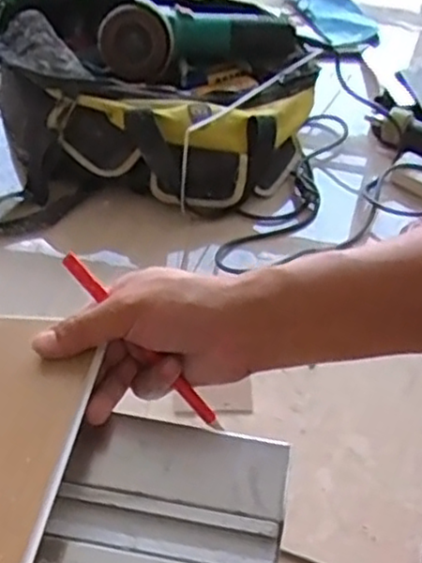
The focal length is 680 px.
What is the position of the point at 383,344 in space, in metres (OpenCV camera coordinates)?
(0.107, 0.040, 0.421)

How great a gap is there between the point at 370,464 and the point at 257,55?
2.160ft

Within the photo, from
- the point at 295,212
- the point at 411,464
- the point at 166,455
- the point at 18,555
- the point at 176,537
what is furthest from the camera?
the point at 295,212

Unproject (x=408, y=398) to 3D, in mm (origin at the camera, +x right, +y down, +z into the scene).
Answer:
(229, 136, 775)

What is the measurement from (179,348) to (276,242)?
0.561 meters

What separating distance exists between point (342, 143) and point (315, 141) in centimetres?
6.7

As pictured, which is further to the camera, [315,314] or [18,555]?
[315,314]

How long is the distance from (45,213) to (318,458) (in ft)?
1.638

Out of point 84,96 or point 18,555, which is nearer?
point 18,555

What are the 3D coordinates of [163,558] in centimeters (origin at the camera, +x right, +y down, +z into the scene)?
(-2.7, 15.9, 37.1)

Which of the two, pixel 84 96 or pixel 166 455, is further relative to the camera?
pixel 84 96

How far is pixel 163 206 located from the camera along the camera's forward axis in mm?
953

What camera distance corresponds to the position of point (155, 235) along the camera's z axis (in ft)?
3.147

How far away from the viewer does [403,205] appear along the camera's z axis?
1.001 m

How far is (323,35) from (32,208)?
673 millimetres

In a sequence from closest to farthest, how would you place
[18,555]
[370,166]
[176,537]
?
[18,555], [176,537], [370,166]

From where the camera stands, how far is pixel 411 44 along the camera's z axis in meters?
1.278

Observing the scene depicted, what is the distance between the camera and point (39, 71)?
912 millimetres

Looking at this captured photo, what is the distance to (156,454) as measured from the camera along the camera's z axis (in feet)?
1.372

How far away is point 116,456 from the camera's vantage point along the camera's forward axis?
1.359 ft

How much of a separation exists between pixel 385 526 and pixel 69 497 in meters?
0.401

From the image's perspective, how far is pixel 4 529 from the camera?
340 millimetres

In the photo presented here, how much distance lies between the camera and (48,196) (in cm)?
95.7
